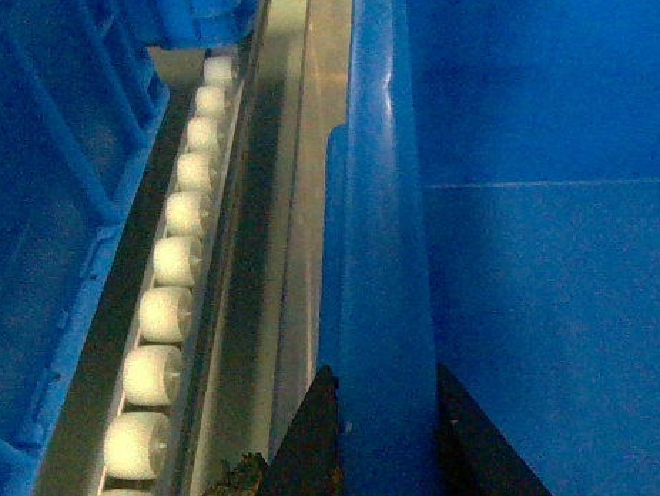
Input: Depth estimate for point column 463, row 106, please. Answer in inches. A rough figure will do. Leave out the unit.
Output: 11
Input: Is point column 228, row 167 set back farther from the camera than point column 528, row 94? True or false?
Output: True.
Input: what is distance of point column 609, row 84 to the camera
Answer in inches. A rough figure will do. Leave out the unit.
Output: 10
